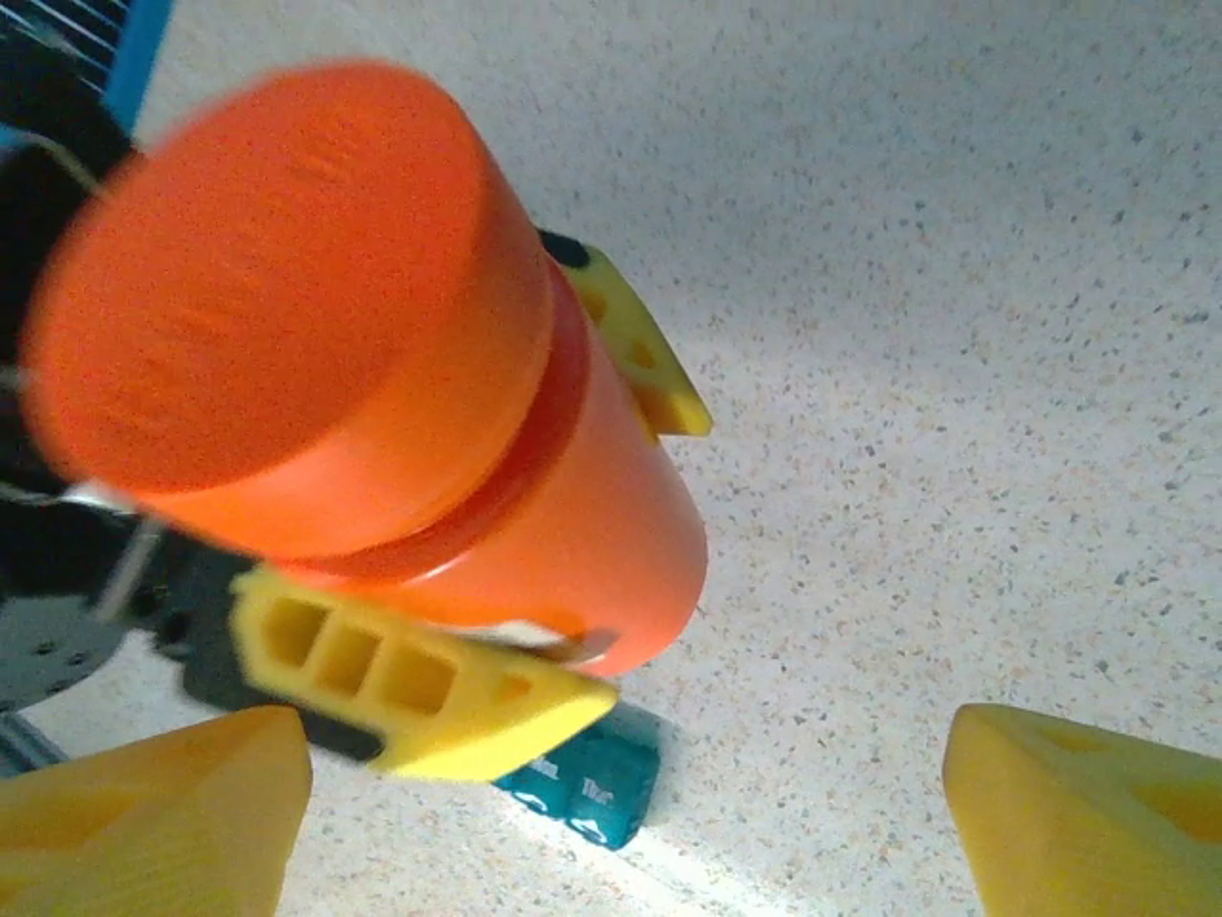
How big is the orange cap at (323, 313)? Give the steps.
Real size ≈ 4.6 cm
Endpoints: (82, 475), (511, 189)
Size in the image = √((511 − 82)² + (475 − 189)²) = 516 px
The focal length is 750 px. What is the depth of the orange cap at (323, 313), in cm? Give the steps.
Depth = focal length × real size ÷ size in the image = 750 × 4.6 ÷ 516 = 6.7 cm
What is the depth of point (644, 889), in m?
0.321
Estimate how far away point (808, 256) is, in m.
0.331
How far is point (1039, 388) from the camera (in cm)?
28.3
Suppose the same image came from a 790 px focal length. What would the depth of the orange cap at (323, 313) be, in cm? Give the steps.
Depth = focal length × real size ÷ size in the image = 790 × 4.6 ÷ 516 = 7.0 cm
